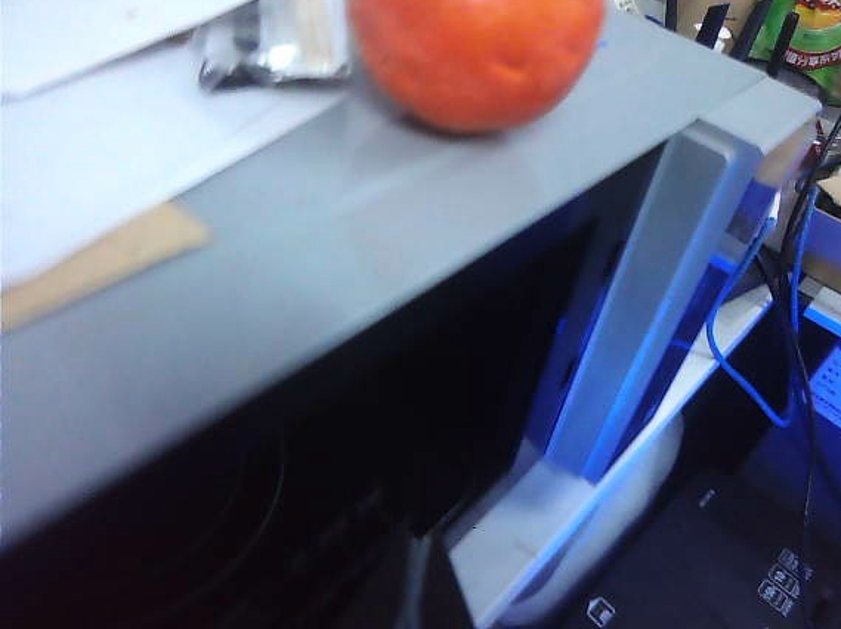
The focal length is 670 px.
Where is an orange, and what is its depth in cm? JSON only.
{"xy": [476, 12], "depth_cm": 17.1}
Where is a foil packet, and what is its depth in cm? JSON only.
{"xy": [274, 2], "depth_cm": 25.0}
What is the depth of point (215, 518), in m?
0.323
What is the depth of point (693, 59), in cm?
31.2
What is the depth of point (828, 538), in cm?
71.3
